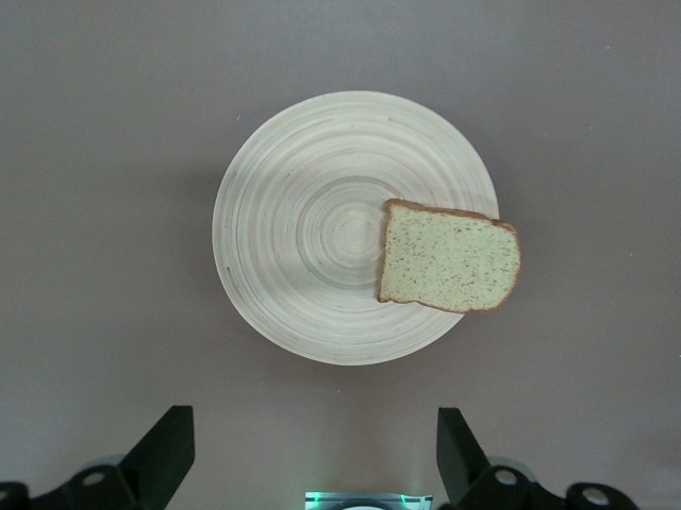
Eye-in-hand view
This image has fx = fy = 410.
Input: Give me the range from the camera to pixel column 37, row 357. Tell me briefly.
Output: 50.8 cm or so.
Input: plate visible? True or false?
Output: true
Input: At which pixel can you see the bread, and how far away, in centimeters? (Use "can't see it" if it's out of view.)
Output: column 449, row 268, 43.3 cm
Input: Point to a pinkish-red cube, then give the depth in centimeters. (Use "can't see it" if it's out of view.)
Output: can't see it
